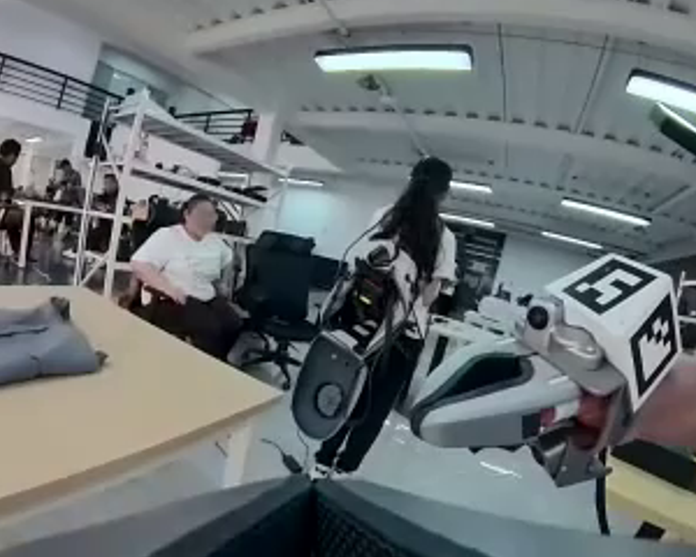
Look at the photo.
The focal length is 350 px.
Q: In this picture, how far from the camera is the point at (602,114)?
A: approximately 108.8 in
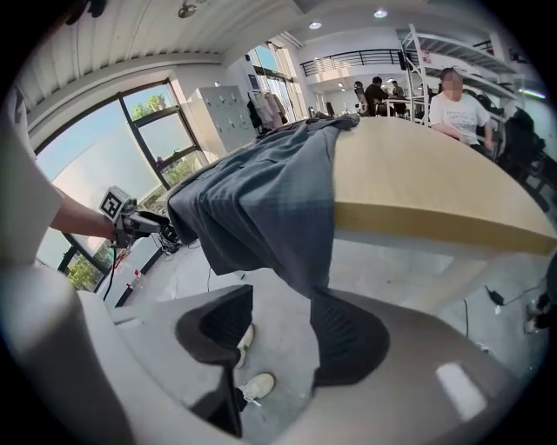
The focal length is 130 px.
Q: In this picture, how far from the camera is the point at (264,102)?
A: approximately 95.8 in
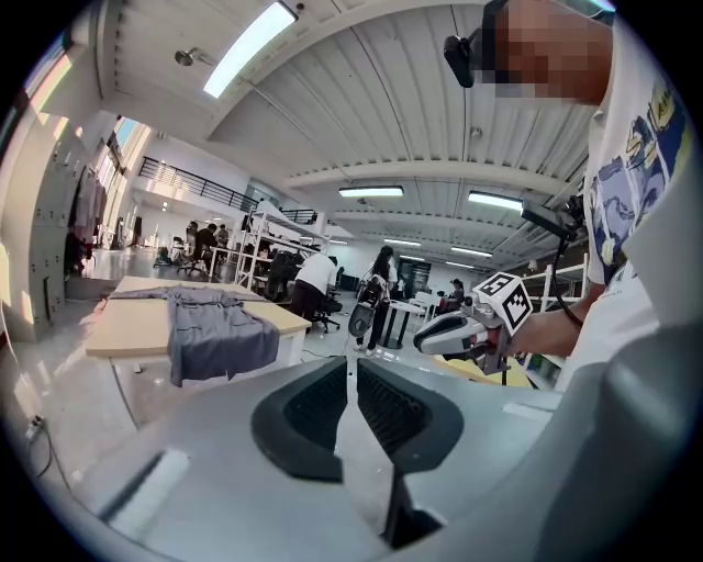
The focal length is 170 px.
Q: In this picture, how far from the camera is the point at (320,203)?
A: approximately 168.6 in
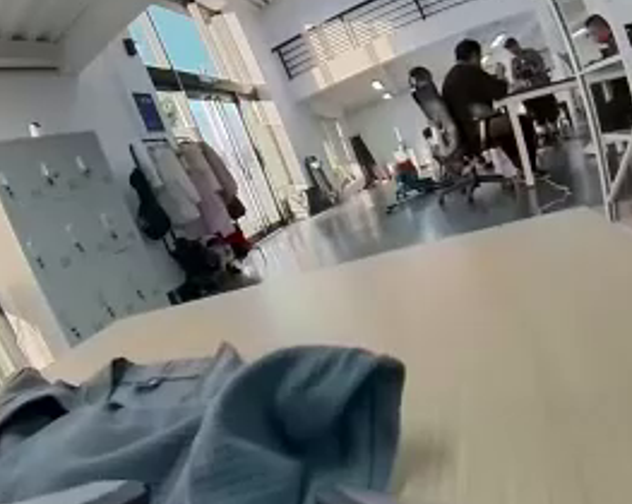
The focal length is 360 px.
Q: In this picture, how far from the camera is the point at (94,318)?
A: approximately 74.1 in
